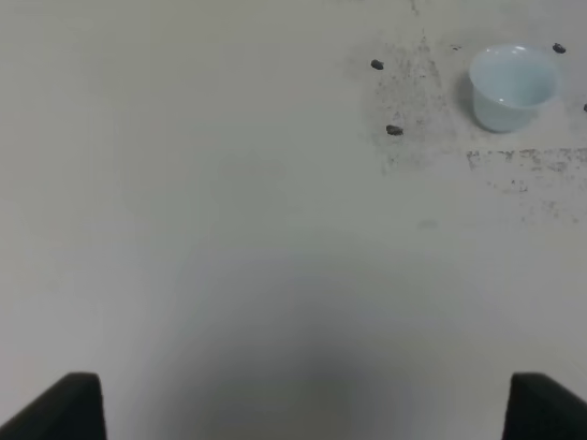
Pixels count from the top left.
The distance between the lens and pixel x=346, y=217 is 40.0 cm.
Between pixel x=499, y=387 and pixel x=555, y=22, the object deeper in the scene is pixel x=555, y=22.
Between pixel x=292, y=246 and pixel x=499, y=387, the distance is 13.8 cm.
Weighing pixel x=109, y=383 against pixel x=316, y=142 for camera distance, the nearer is pixel x=109, y=383.
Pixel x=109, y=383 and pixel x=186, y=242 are 9.2 cm apart.
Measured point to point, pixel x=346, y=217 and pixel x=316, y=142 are 6.2 cm apart.
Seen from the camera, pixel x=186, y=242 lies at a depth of 38.5 cm.
